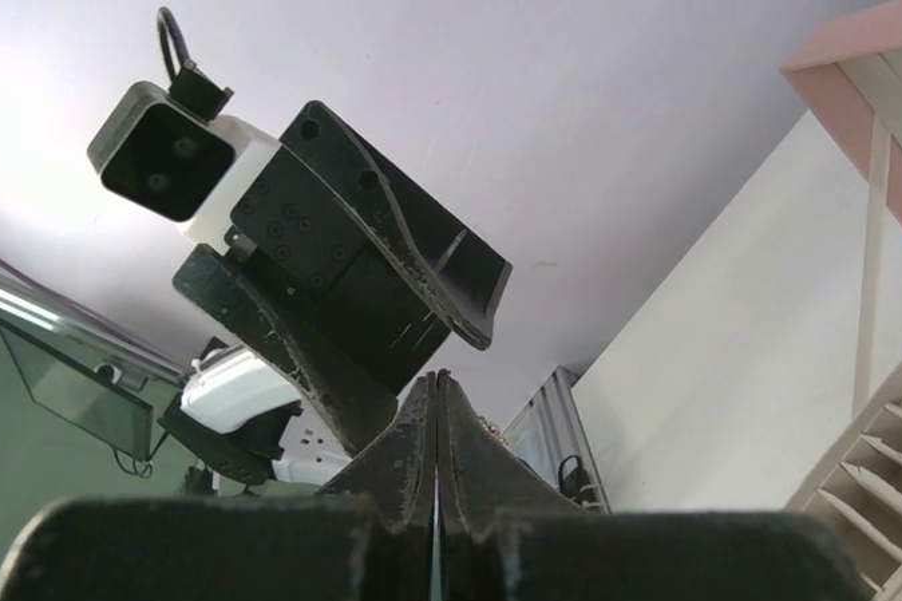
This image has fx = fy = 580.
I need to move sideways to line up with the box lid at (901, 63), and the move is 0.186 m right.
